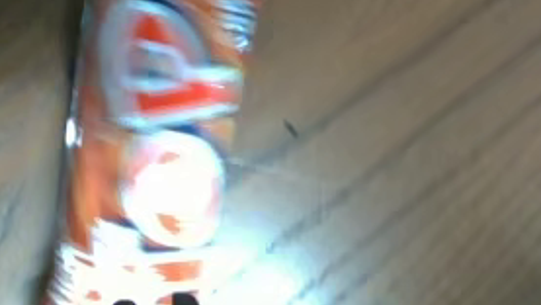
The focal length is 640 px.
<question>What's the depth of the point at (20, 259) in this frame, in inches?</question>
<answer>Its depth is about 7.3 inches.</answer>
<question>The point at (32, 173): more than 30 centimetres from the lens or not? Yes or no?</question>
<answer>no</answer>
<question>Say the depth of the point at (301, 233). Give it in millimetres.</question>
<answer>It's roughly 206 millimetres from the lens.</answer>
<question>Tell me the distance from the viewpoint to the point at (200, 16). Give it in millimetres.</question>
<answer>The point at (200, 16) sits about 159 millimetres away.</answer>
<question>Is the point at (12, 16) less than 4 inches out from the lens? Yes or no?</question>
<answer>no</answer>
